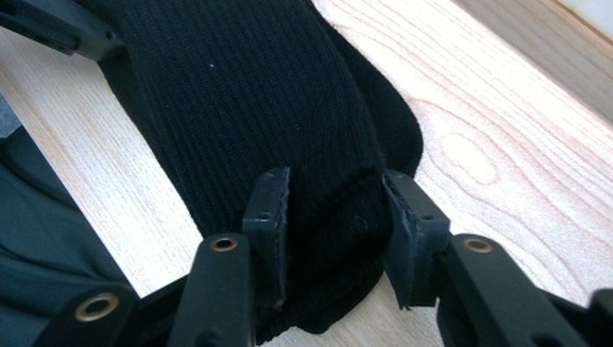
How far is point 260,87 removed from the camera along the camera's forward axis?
0.099 metres

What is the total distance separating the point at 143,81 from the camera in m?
0.102

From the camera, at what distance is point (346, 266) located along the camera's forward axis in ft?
0.294

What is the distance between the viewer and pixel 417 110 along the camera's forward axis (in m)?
0.122

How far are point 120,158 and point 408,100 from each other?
0.123m

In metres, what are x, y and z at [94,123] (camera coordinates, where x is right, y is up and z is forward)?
(-0.095, 0.022, 0.141)

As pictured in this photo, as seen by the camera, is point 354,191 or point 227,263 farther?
point 354,191

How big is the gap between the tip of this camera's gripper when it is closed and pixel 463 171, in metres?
0.051

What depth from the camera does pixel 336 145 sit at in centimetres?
9.1

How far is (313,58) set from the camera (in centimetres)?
9.8

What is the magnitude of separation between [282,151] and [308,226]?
24mm

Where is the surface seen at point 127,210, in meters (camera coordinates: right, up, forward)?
(-0.075, -0.016, 0.131)

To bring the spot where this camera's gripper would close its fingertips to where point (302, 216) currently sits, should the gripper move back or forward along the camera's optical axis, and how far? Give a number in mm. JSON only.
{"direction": "back", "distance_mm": 24}

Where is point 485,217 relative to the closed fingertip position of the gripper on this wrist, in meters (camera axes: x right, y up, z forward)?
(0.056, -0.010, 0.001)

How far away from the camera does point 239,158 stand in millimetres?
97

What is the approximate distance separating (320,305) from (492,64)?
11.1cm

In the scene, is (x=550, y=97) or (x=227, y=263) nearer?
(x=227, y=263)

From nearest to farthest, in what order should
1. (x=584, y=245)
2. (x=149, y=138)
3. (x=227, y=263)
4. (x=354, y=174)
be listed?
(x=227, y=263) < (x=354, y=174) < (x=584, y=245) < (x=149, y=138)

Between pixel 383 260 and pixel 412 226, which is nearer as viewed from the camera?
pixel 412 226

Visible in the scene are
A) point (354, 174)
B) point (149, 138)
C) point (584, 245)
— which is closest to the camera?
point (354, 174)

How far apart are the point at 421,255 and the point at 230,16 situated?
9.2 cm

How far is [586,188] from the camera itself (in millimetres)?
111

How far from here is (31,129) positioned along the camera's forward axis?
0.145 m

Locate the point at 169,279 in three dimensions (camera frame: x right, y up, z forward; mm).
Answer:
(-54, -42, 124)

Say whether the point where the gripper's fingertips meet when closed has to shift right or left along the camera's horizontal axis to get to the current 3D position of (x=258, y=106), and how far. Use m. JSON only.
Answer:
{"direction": "left", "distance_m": 0.024}

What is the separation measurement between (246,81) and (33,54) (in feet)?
0.420

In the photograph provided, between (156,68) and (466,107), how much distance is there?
0.112 meters
